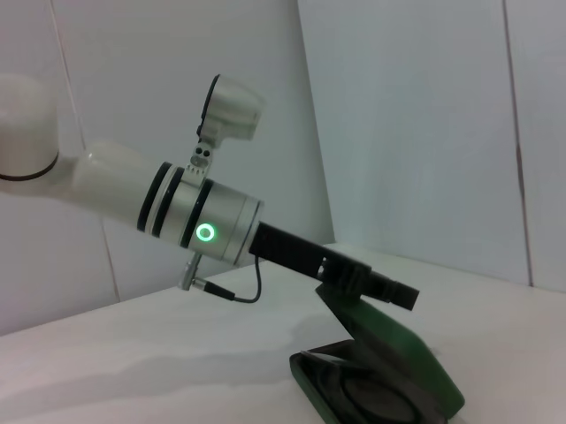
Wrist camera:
For this image, determine the depth of the spot at (15,47). Use centimeters. Digits only.
Answer:
66.9
Give the pixel coordinates of the case. (Use "not visible" if it's out of view.)
Answer:
(425,372)
